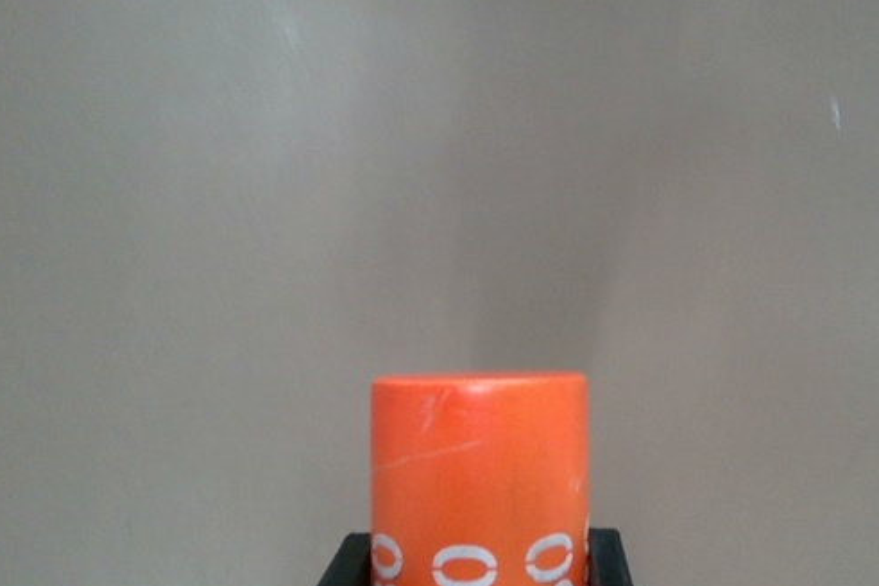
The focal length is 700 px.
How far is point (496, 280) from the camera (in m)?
0.268
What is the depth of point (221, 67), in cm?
24.6
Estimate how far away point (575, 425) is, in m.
0.140
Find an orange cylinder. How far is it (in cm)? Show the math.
Location: (478, 529)
Opposite edges: (371, 550), (586, 550)
Span in the image = 586 - 371 = 215 px
Physical span ≈ 4.2 cm
Depth = focal length · physical span / span in the image = 700 · 4.2 / 215 = 13.7 cm
